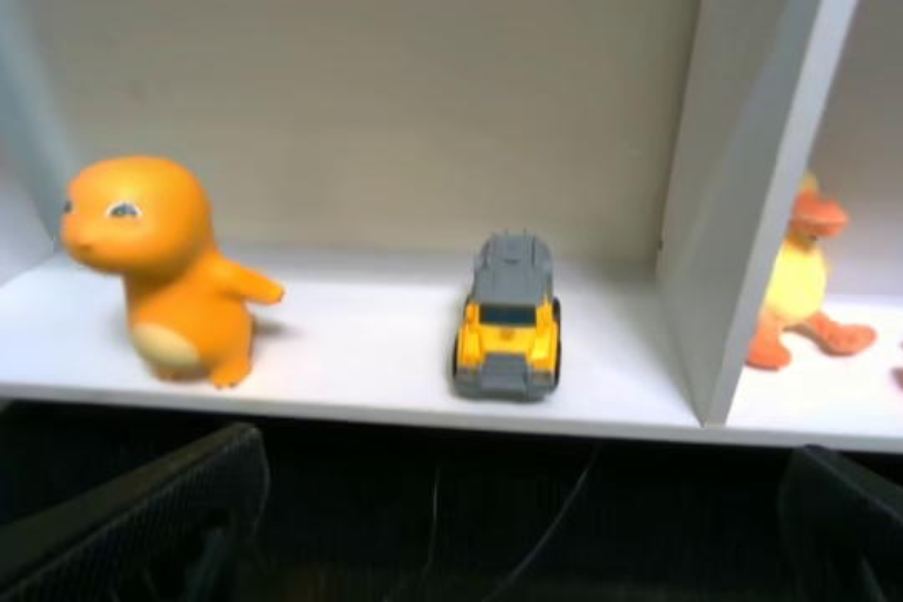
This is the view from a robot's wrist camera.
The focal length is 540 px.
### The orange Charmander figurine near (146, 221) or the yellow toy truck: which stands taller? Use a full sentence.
Of the orange Charmander figurine near (146, 221) and the yellow toy truck, the orange Charmander figurine is taller.

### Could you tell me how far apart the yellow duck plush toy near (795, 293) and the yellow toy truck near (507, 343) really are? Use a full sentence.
The actual distance between the yellow duck plush toy near (795, 293) and the yellow toy truck near (507, 343) is close to 7.6 inches.

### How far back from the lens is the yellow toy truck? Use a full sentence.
The yellow toy truck is at a depth of 11.6 inches.

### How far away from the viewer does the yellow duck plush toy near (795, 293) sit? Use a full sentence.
Seen from the camera, the yellow duck plush toy near (795, 293) lies at a depth of 13.5 inches.

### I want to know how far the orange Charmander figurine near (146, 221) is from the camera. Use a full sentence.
From the lens, the orange Charmander figurine near (146, 221) is about 10.1 inches away.

